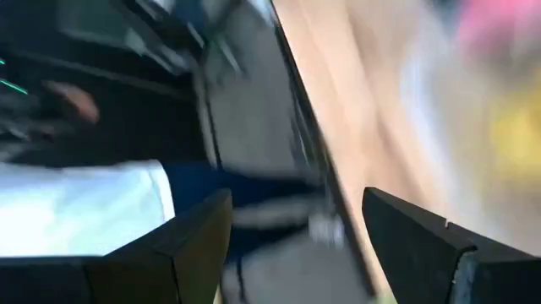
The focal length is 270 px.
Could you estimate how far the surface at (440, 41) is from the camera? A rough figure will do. 13 inches
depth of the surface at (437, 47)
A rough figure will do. 13 inches
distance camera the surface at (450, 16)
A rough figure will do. 12 inches
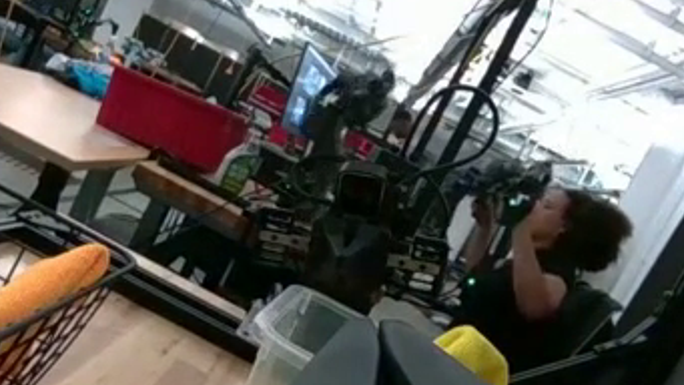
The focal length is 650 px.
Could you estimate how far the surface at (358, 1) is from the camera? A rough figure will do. 223 inches
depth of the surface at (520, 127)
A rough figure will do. 224 inches
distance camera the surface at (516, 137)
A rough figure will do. 225 inches
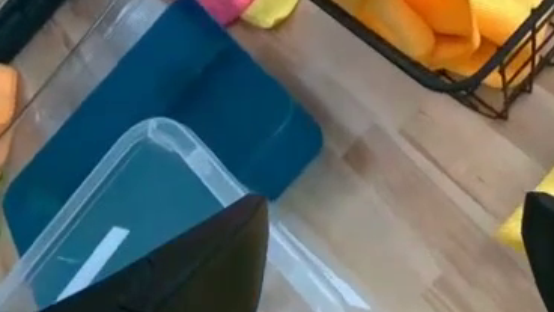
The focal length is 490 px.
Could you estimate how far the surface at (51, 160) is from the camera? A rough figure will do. 19 inches
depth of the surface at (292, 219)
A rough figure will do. 16 inches
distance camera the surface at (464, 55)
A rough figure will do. 12 inches
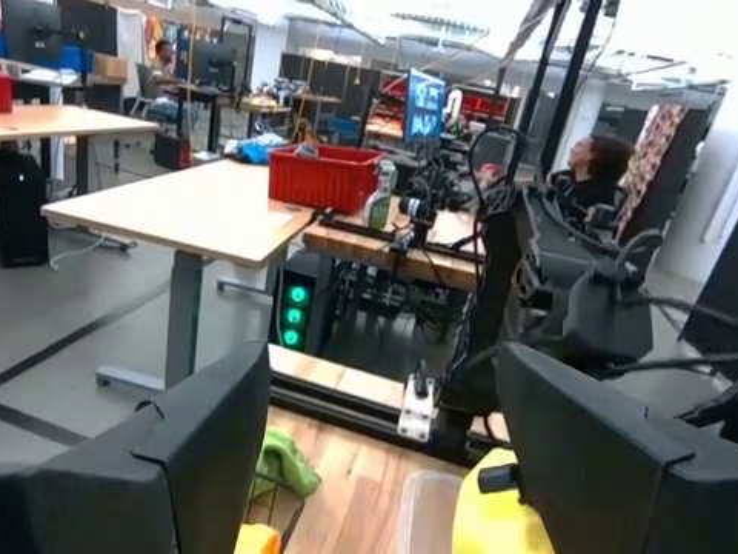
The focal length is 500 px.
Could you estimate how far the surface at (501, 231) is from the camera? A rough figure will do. 27 inches
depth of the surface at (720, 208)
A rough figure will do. 185 inches
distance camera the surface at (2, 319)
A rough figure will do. 97 inches
